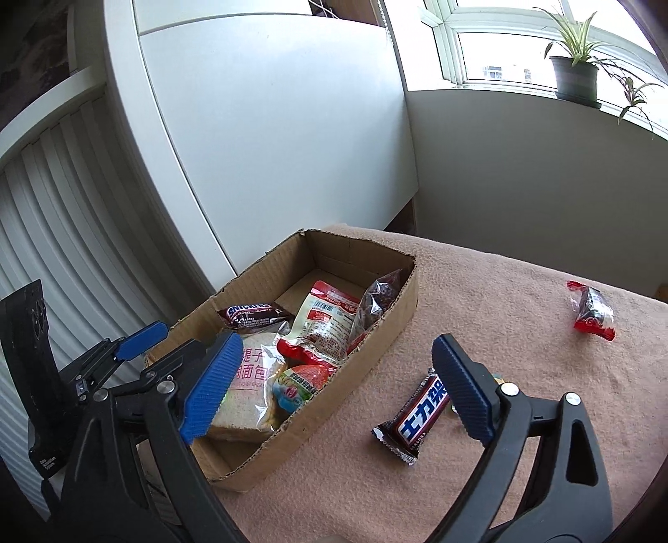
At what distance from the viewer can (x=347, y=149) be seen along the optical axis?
45.6 centimetres

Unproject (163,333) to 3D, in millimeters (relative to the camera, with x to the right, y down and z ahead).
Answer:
(-157, 63, 192)

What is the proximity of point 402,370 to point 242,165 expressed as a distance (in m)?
0.298

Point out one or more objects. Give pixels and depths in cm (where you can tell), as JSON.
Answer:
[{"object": "brown chocolate bar", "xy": [418, 418], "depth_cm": 15.4}, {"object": "potted plant", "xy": [574, 73]}, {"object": "red-ended wrapped sweet", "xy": [593, 313]}, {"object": "pink tablecloth", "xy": [522, 301], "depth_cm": 21.9}]

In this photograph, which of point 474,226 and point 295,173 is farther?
point 474,226

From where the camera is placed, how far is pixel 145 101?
172mm

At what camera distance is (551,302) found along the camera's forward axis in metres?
0.202

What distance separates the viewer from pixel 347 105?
42.3cm

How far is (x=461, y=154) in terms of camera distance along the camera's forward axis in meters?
0.592

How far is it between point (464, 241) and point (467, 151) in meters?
0.292

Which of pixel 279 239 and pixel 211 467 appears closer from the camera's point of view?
pixel 211 467

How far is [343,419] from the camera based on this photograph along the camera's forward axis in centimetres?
18.2

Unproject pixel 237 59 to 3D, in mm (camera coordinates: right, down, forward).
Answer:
(-127, -267, 238)

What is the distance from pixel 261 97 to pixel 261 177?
11.6 cm

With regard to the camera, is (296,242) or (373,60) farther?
(373,60)

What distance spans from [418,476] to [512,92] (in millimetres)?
722

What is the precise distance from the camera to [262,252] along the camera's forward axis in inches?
14.22

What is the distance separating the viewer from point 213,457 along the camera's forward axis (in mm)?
155
